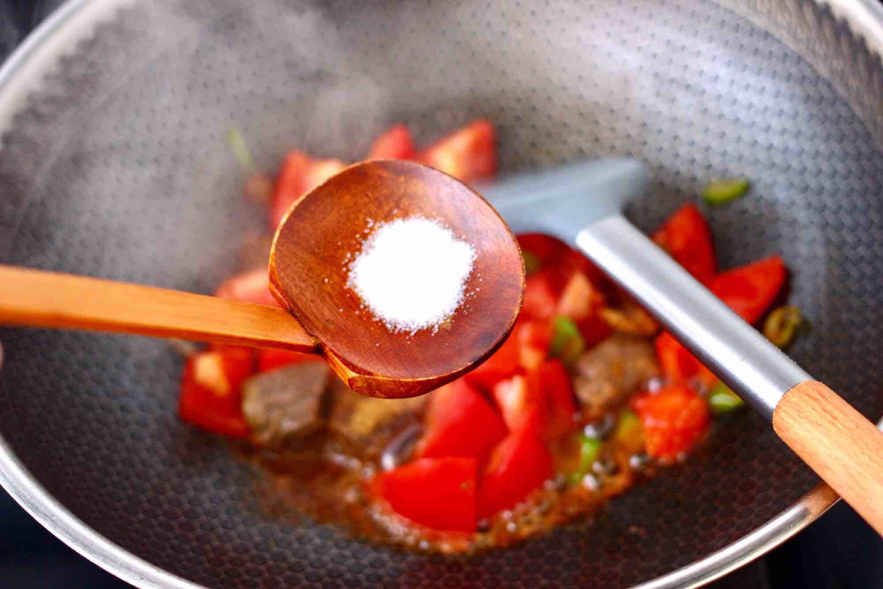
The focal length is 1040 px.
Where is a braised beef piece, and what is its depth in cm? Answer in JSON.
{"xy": [366, 415], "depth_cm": 37.4}
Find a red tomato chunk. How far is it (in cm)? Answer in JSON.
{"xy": [432, 492], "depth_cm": 34.4}
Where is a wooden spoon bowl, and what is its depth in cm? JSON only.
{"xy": [340, 306], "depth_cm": 28.8}
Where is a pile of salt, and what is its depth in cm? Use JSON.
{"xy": [411, 273], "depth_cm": 29.2}
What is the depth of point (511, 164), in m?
0.416
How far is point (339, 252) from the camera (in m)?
0.297
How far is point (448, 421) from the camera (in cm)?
36.0
